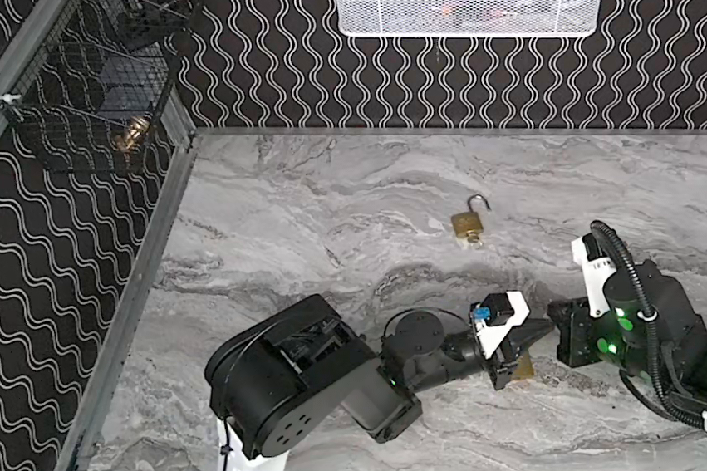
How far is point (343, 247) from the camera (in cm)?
106.3
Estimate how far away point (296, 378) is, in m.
0.527
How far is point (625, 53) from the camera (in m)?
1.137
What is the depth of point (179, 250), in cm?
106.2
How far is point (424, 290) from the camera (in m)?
1.015
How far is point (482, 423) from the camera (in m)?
0.875
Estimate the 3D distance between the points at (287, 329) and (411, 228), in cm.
54.3
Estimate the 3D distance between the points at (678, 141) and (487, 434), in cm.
69.2
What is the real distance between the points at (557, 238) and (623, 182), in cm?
19.1
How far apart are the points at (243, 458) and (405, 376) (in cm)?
22.2
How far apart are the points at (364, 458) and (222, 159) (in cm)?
63.6
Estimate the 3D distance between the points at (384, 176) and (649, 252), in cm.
49.1
